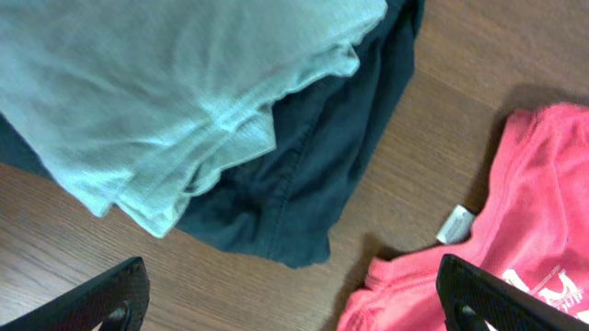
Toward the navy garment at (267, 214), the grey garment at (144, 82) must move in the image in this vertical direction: down.
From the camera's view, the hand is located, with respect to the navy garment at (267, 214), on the right.
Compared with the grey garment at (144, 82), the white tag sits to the right in the photo.
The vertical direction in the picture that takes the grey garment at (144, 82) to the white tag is down.
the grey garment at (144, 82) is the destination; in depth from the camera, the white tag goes closer
